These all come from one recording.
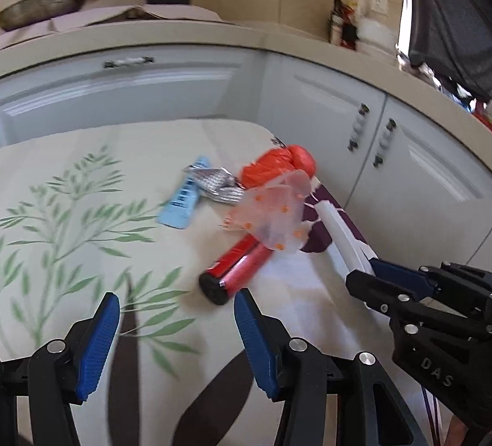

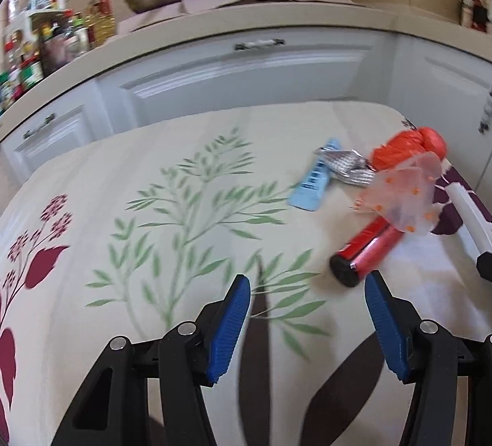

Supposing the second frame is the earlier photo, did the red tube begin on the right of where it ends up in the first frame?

yes

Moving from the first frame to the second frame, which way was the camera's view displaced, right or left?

left

